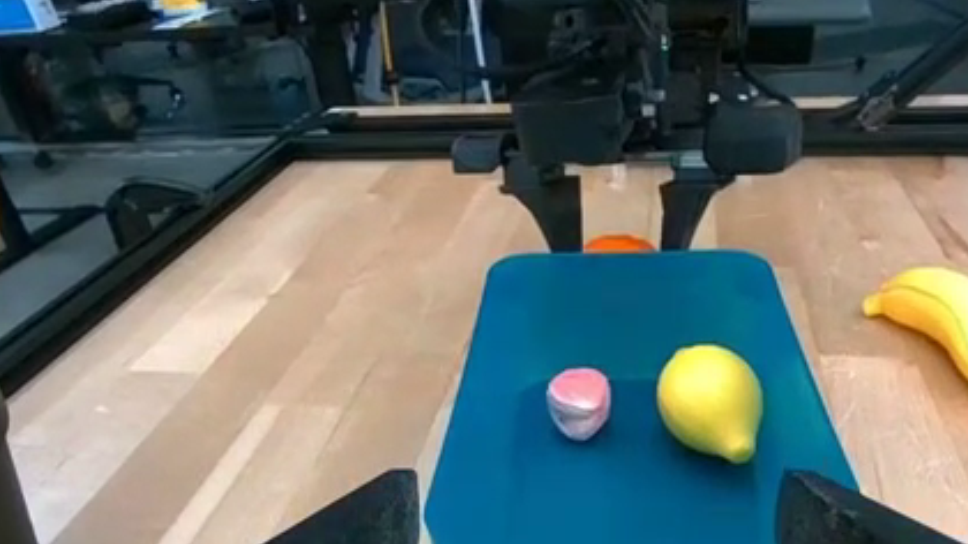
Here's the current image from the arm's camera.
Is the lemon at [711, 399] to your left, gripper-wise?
No.
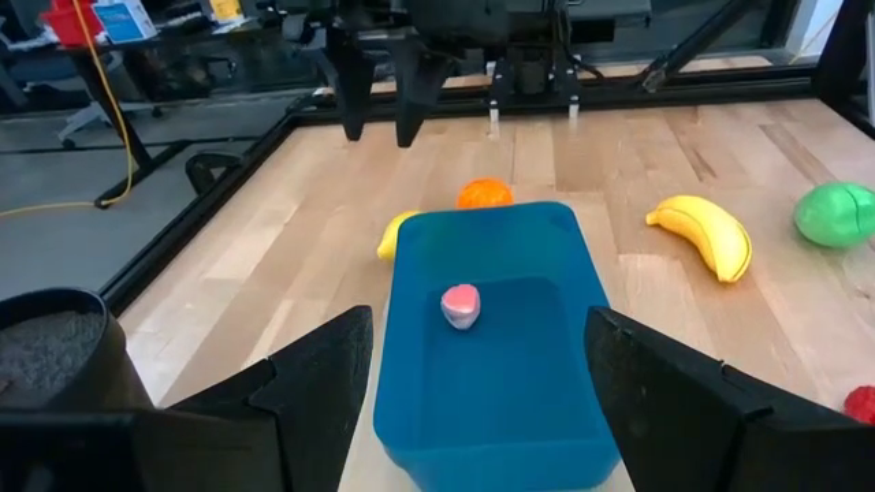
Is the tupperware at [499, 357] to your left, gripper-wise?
No.
